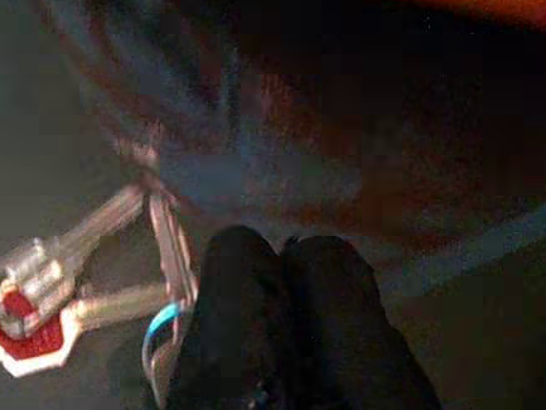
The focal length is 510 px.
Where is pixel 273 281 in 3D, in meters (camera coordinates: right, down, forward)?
(0.000, 0.011, 0.075)

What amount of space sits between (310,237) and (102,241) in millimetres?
66

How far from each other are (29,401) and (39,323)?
0.029 metres

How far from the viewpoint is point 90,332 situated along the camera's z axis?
0.131 m

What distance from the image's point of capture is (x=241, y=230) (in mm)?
88

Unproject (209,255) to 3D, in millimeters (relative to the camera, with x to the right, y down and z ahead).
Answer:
(-10, 8, 81)

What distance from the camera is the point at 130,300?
0.394ft

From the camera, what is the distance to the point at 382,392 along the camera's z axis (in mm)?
60

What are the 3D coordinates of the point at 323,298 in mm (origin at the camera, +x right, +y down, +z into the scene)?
(7, 13, 73)

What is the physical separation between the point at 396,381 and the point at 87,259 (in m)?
0.085

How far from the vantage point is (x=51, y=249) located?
0.115m

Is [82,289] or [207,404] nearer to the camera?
[207,404]

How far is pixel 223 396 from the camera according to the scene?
57mm

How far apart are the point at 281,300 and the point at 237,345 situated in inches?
0.52

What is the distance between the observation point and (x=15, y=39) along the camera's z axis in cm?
14.1

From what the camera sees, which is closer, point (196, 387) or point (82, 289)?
point (196, 387)

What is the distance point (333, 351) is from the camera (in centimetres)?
6.5

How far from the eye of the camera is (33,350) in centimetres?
11.1
